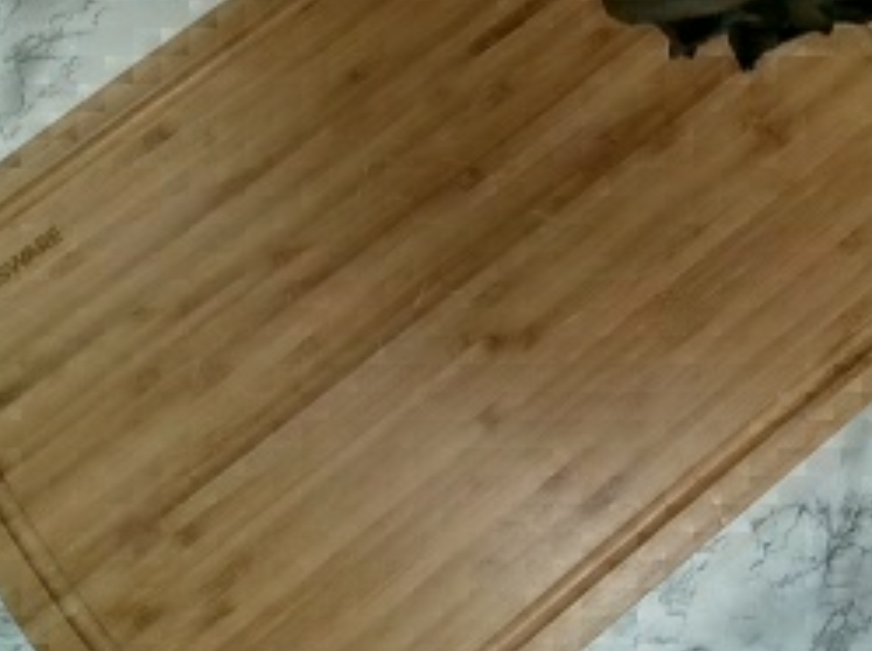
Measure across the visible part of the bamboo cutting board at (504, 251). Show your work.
Physical size ≈ 38.3 cm
Edge pixels: (10, 607), (794, 43)
Apparent size = √((794 - 10)² + (607 - 43)²) = 966 px
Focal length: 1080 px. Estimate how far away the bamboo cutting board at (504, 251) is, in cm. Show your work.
Depth = focal length × physical size / apparent size = 1080 × 38.3 / 966 = 42.8 cm
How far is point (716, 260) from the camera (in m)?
0.435
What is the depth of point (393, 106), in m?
0.451
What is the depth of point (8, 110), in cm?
45.5
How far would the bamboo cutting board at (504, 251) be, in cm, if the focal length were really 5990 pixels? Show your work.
Depth = focal length × physical size / apparent size = 5990 × 38.3 / 966 = 237.5 cm
